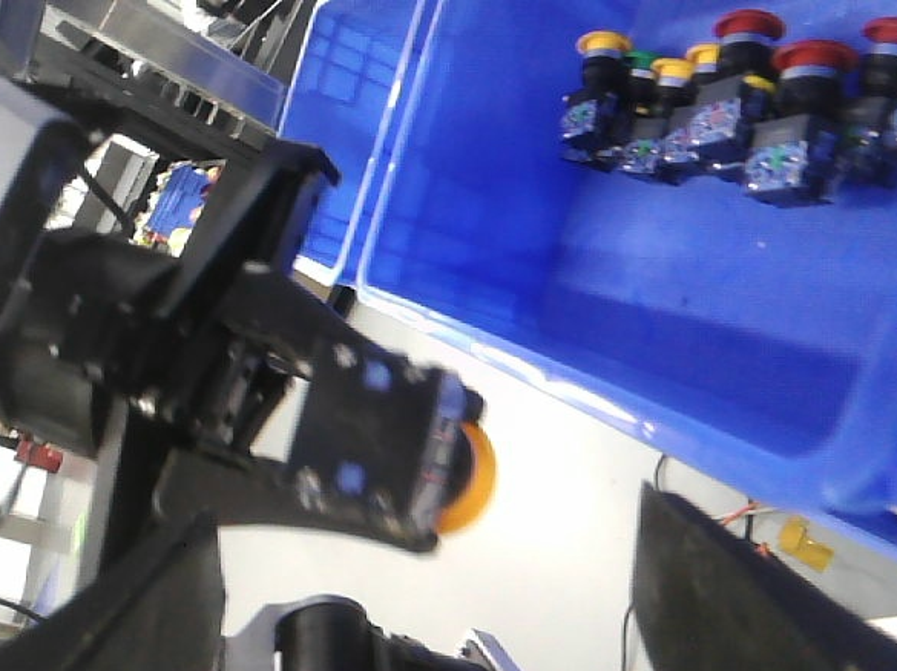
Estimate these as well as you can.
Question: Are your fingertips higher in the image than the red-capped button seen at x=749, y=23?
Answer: No.

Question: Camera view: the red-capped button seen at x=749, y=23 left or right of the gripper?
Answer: The red-capped button seen at x=749, y=23? right.

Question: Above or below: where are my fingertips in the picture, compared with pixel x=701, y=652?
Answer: The fingertips appear above pixel x=701, y=652 in the picture.

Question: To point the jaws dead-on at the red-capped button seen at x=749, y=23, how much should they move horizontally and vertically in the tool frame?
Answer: It's 7.1 inches to the right and 3.6 inches up.

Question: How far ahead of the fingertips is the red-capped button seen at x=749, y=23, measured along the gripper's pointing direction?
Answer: 14.3 inches ahead.

